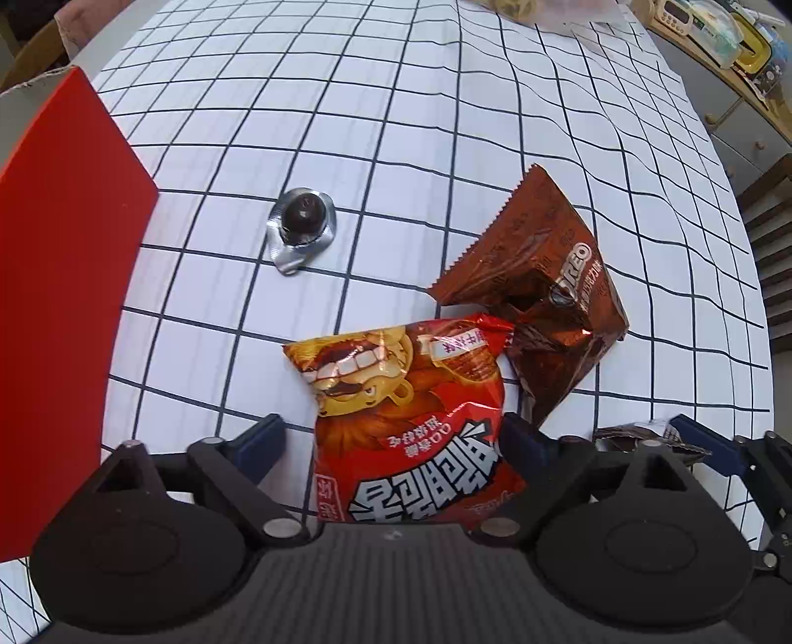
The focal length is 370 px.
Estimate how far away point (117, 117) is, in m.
0.198
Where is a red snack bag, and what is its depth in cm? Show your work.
Position in the image: (411, 401)
Edges: (315, 439), (501, 417)
Span in the image = sqrt((501 - 315)**2 + (439 - 417)**2) = 187 px
True span ~ 7.2 cm
Depth = focal length * true span / span in the image = 370 * 7.2 / 187 = 14.2 cm
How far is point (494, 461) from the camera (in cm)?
13.0
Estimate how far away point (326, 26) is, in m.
0.242
